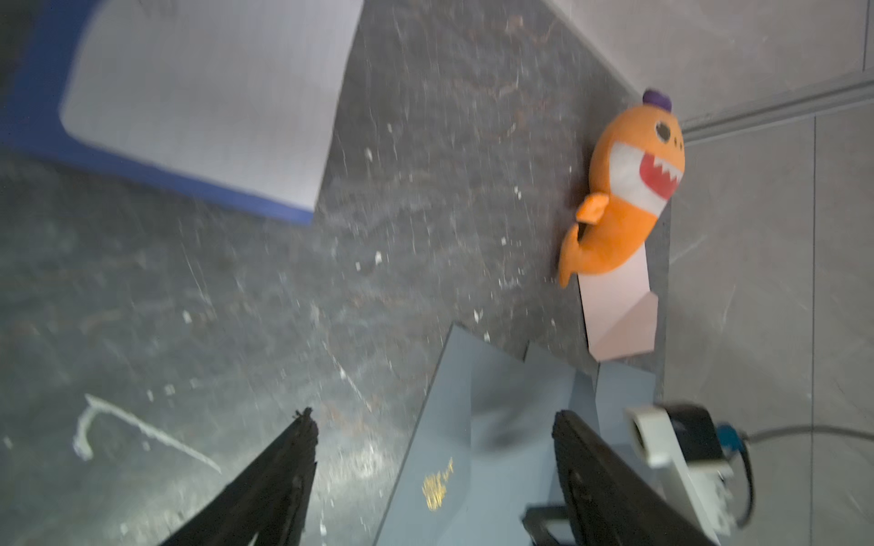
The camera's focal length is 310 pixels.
What is the vector from the point where the gripper's fingertips close together to the orange shark plush? Camera axes: x right, y down, z forward. Unit: centimetres.
Answer:
22.3, -15.4, 24.0
